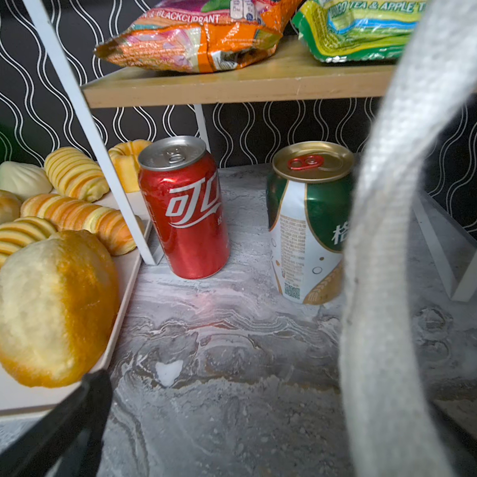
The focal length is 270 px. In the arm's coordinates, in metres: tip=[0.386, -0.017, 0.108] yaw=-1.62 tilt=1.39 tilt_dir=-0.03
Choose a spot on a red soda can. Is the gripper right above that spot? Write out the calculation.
Red soda can: pixel (184, 207)
Where the gripper would land: (257, 469)
Error right in the image ≈ -0.046 m
Error up in the image ≈ 0.131 m
Image right, in the arm's axes = (cos(yaw), sin(yaw)) = (cos(-1.62), sin(-1.62)) = (-0.049, -0.999)
Image up, in the arm's axes = (-sin(yaw), cos(yaw)) = (0.999, -0.049)
Move = error right × image right + error up × image up = -0.046 × (-0.049, -0.999) + 0.131 × (0.999, -0.049) = (0.133, 0.040) m
Target = tip + move = (0.386, -0.017) + (0.133, 0.040) = (0.519, 0.023) m
Length of the move = √(0.133² + 0.040²) = 0.139 m
Lined up (within 0.02 m)? 0.139 ≥ 0.02, so no
